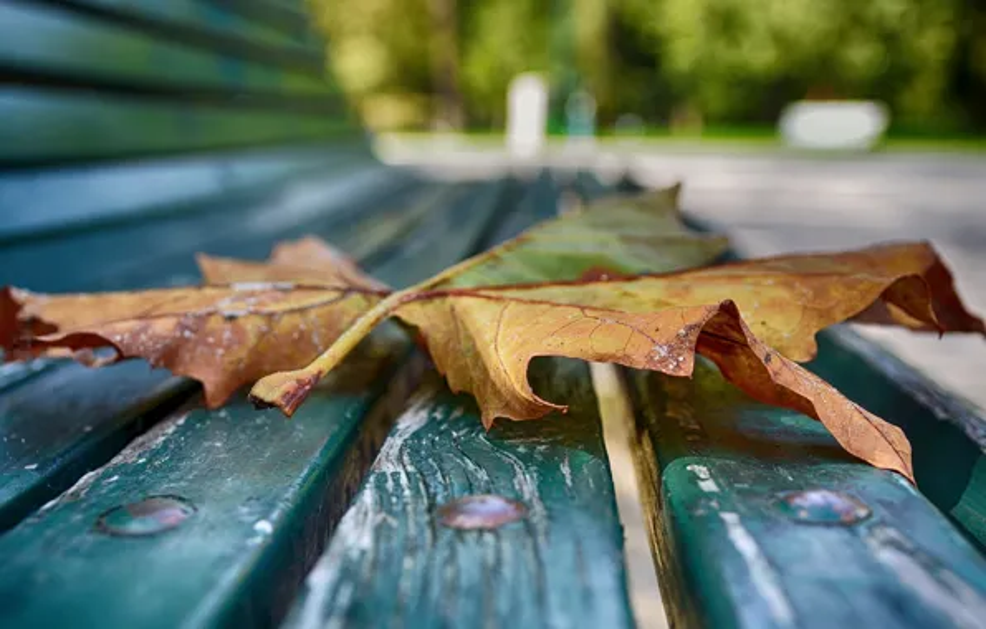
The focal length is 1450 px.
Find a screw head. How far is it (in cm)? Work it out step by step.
Pixel: (146, 517)
Endpoints: (96, 527), (194, 507)
Apparent size = √((194 − 96)² + (527 − 507)²) = 100 px
Physical size ≈ 1.9 cm
Distance from the camera = focal length × physical size ÷ apparent size = 1450 × 1.9 ÷ 100 = 27.6 cm
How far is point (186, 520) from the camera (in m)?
0.267
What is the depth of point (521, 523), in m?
0.264
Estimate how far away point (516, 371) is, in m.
0.293
